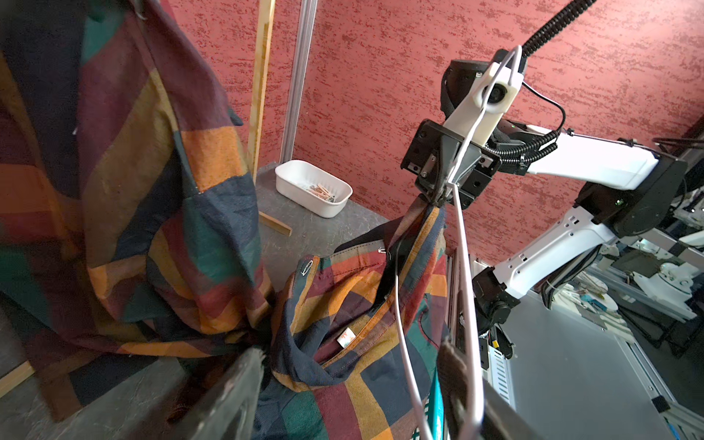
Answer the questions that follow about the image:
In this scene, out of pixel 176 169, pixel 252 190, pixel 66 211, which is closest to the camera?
pixel 176 169

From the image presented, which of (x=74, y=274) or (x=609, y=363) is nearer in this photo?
(x=74, y=274)

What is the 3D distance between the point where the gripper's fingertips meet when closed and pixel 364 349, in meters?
0.153

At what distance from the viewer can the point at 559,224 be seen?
1.512ft

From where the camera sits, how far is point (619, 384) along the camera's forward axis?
614 millimetres

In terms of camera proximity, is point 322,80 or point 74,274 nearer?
point 74,274

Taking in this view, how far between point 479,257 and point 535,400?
0.428 metres

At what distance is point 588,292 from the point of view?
87.7cm

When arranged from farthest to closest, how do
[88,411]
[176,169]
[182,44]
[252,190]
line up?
[88,411] → [252,190] → [176,169] → [182,44]

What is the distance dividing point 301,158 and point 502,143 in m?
0.781

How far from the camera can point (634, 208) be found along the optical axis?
371 millimetres

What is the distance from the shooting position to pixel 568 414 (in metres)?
0.508

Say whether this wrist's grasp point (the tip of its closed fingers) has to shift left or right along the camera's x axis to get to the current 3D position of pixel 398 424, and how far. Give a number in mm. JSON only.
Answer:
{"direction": "right", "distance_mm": 54}

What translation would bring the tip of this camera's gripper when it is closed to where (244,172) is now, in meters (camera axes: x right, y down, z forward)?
(-0.076, -0.081, 0.082)

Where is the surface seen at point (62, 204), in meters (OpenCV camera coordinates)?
(-0.292, -0.013, 0.251)

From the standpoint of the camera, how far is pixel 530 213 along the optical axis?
75.1 cm

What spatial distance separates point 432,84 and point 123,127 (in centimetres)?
74.5

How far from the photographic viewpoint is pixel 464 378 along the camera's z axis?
0.245 feet

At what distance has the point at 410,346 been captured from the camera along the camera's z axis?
1.119 ft

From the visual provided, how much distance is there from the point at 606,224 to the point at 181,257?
59.7 centimetres

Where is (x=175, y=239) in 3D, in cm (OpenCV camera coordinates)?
(-14.6, 1.7, 20.6)

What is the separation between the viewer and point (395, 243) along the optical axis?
298mm

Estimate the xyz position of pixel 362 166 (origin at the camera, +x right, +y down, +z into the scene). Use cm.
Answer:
(4.9, -17.6, 89.9)

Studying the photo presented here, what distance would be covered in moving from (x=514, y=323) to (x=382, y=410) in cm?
57.5

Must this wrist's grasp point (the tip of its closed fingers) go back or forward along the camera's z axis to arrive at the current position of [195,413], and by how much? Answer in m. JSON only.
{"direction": "back", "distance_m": 0.032}

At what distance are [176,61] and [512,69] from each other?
260mm

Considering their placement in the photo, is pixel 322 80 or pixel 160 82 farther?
pixel 322 80
